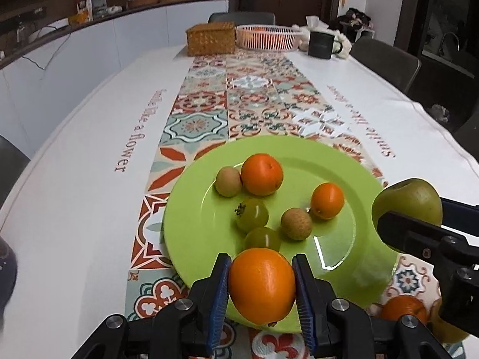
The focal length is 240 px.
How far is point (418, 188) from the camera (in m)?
0.116
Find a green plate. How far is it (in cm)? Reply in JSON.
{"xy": [195, 190], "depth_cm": 22.2}
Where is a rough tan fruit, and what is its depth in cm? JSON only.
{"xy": [296, 223], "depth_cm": 19.0}
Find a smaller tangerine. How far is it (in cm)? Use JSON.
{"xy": [327, 200], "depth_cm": 20.4}
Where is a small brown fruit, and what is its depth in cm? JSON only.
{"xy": [228, 181], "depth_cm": 21.6}
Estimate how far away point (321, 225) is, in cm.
21.5
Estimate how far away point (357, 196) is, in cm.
23.2
